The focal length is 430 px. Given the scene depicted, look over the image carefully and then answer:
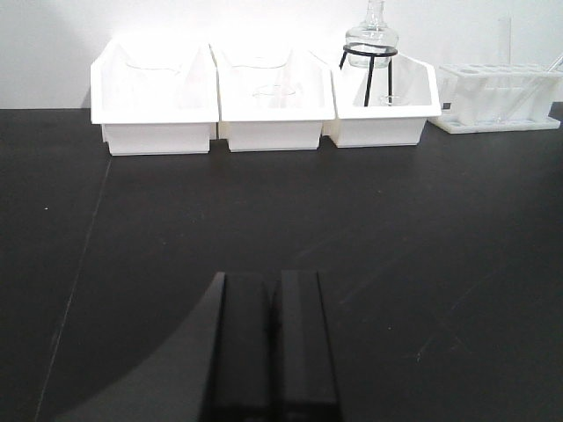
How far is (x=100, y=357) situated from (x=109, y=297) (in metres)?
0.060

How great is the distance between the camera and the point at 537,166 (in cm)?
61.8

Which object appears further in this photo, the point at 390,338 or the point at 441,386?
the point at 390,338

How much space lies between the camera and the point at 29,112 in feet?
2.341

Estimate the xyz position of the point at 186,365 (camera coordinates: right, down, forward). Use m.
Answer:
(-0.015, 0.032, 0.080)

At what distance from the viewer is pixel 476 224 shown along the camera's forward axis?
471 mm

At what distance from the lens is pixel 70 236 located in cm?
41.8

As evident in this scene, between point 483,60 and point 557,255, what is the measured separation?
0.553m

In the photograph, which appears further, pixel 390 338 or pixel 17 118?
pixel 17 118

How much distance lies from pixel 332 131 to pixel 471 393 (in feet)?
1.419

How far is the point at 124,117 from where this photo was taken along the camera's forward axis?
21.42 inches

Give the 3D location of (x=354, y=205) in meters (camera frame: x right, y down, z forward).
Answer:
(0.096, 0.015, 0.496)

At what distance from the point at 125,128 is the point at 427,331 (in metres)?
0.426

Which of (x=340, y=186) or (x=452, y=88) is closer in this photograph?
(x=340, y=186)

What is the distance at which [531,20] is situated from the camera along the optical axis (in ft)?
2.746

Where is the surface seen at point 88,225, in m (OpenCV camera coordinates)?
(-0.182, 0.034, 0.436)

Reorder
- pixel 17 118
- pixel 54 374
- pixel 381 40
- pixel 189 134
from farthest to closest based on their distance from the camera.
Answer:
pixel 17 118
pixel 381 40
pixel 189 134
pixel 54 374

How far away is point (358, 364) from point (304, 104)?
446 mm

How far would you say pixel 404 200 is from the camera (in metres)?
0.512

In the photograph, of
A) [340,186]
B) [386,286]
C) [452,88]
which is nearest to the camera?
[386,286]

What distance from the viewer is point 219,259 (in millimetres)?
398

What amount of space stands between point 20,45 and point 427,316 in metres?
0.695

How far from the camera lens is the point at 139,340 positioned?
31.0 centimetres
